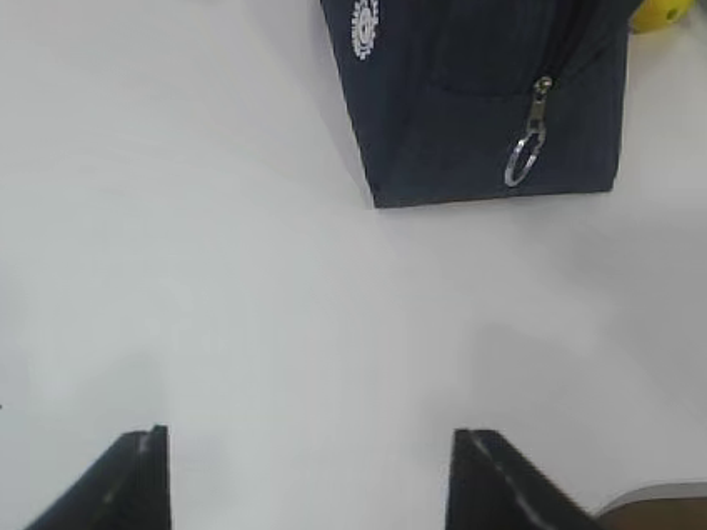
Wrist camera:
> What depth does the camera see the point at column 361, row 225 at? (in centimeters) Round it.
About 42 centimetres from the camera.
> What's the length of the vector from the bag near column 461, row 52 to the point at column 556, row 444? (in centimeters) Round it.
Straight line: 17 centimetres.
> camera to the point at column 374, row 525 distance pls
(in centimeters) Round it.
33 centimetres, roughly.
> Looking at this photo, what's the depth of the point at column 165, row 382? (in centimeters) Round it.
Approximately 37 centimetres.
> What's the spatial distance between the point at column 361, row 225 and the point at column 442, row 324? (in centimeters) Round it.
That's roughly 7 centimetres.
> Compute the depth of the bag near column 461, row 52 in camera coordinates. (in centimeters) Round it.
It's 35 centimetres away.
